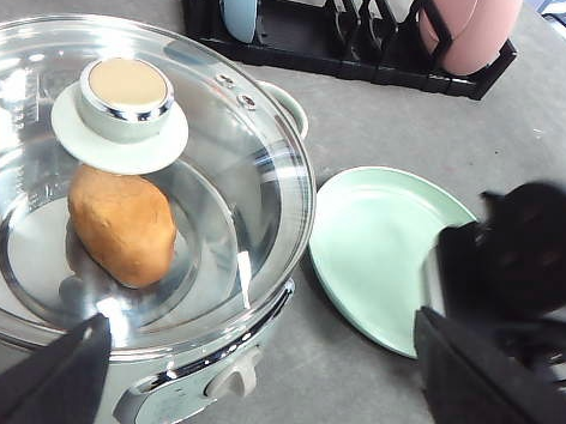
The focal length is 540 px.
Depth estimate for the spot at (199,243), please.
Estimated at 16.5 in.
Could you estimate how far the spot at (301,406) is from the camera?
Around 16.4 in.
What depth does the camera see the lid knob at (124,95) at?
Depth: 10.5 in.
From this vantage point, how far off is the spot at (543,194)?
I'd estimate 10.4 in.
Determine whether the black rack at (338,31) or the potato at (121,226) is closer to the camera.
The potato, I think.
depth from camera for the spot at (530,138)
It's 28.9 in away.
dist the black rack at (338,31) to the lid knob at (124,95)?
Close to 18.7 in.
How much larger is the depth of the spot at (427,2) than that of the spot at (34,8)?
Estimated 5.5 in.
